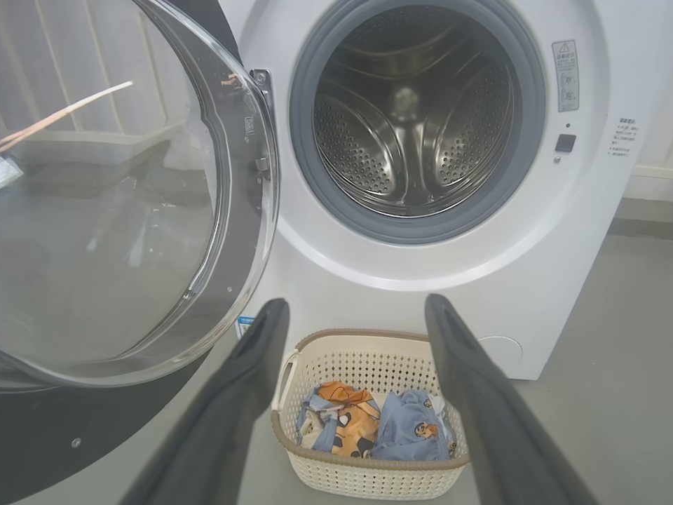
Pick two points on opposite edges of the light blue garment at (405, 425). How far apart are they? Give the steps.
Real span ~ 10.0 cm
Endpoints: (380, 425), (444, 425)
Apparent span = 444 - 380 = 64 px
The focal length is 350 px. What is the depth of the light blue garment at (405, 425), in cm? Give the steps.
Depth = focal length * real span / apparent span = 350 * 10.0 / 64 = 54.7 cm
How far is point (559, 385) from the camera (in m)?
0.672
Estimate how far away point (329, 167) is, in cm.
50.2
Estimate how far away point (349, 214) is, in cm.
52.6
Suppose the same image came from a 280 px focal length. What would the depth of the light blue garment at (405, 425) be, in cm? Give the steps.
Depth = focal length * real span / apparent span = 280 * 10.0 / 64 = 43.8 cm
